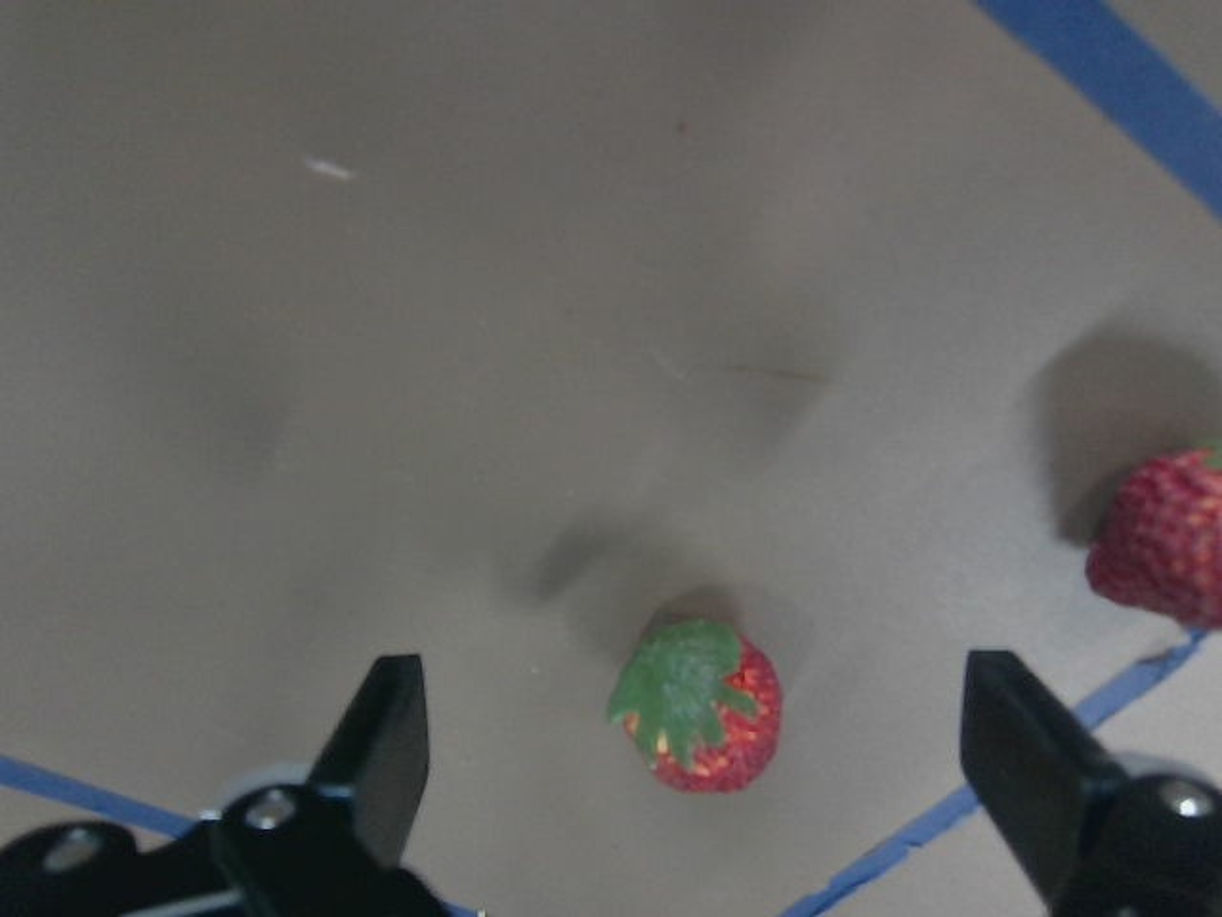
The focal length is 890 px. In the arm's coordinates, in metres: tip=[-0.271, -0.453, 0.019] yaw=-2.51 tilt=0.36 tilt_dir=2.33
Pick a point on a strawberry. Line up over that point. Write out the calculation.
Strawberry: at (697, 692)
Going straight down, the gripper lands at: (689, 668)
Gap right in the picture: about 0.000 m
Gap up in the picture: about -0.003 m
Picture right, in the arm's axes = (cos(yaw), sin(yaw)) = (cos(-2.51), sin(-2.51)) = (-0.807, -0.590)
Picture up, in the arm's axes = (-sin(yaw), cos(yaw)) = (0.590, -0.807)
Move = gap right * picture right + gap up * picture up = 0.000 * (-0.807, -0.590) + (-0.003) * (0.590, -0.807) = (-0.002, 0.002) m
New position = tip + move = (-0.271, -0.453) + (-0.002, 0.002) = (-0.273, -0.451) m
Length of the move = sqrt((-0.002)^2 + 0.002^2) = 0.003 m
Lined up to begin with (within 0.02 m)? 0.003 < 0.02, so yes
